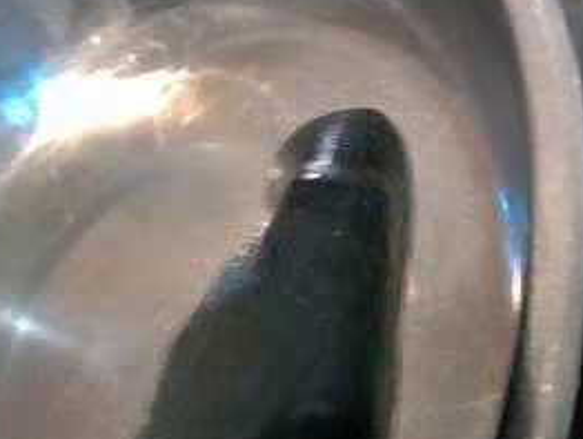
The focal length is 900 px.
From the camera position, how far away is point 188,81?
6.94 inches

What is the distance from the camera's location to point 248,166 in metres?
0.160

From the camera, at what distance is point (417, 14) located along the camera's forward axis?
133 mm

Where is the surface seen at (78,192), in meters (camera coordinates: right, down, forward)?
(-0.042, -0.006, 0.187)

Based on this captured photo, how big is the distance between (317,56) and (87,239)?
60 millimetres

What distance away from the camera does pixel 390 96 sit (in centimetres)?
14.0

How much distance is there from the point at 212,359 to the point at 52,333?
118mm

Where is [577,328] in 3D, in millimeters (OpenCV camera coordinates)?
(21, 8, 67)

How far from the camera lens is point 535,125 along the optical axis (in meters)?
0.075

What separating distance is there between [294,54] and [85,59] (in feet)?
0.173

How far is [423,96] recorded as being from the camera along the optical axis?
134mm

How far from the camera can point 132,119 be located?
0.600ft

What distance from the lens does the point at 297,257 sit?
0.074 m

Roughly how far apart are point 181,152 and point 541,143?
108 mm

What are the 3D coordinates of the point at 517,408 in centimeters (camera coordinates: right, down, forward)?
(1.7, 1.4, 6.7)

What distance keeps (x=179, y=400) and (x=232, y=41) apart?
11.3 cm

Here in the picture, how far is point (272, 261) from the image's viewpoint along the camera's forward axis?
0.075 m

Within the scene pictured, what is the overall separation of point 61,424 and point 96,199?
0.140 feet
